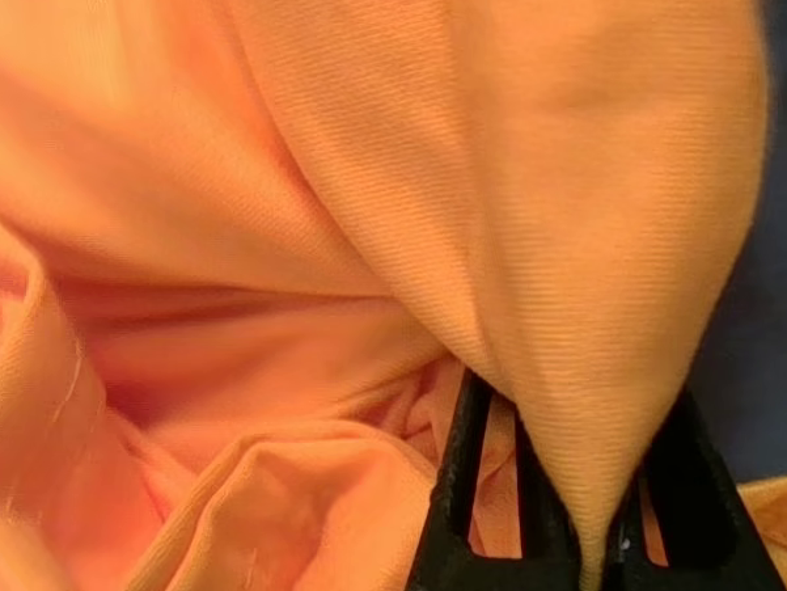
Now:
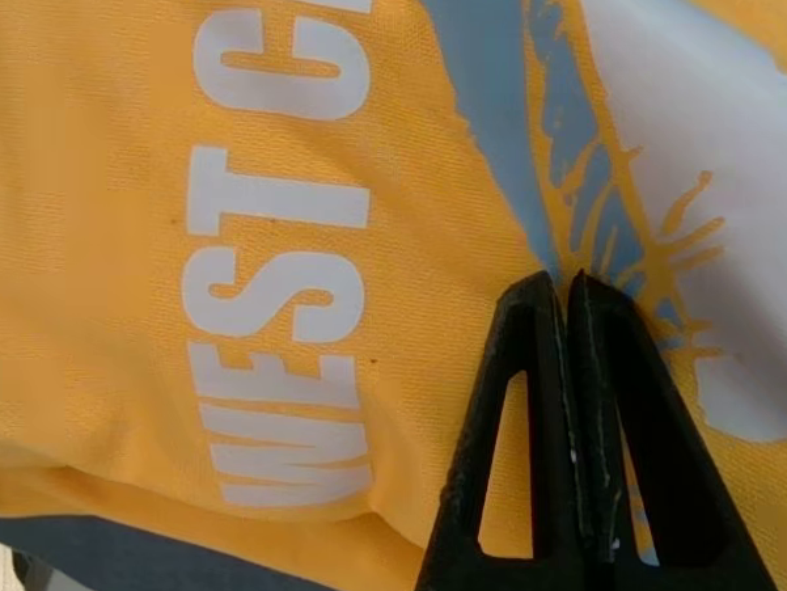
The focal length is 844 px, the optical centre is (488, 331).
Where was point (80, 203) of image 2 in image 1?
out of view
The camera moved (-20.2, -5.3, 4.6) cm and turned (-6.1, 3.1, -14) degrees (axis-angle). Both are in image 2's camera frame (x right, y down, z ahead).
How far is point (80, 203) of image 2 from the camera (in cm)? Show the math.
Match in image 1: out of view, so can't triangulate
Depth by eye ≈ 14.1 cm
